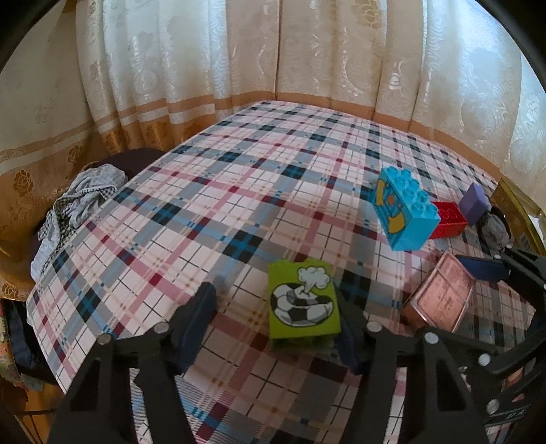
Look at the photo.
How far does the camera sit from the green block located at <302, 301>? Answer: 8.9 centimeters
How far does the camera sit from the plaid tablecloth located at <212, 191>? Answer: 19.1 centimeters
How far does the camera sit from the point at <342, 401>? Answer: 7.8 centimeters
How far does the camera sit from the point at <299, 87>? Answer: 38.0 centimeters
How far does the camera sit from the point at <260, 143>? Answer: 25.9 centimeters
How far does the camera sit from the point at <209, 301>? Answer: 10.2 centimeters
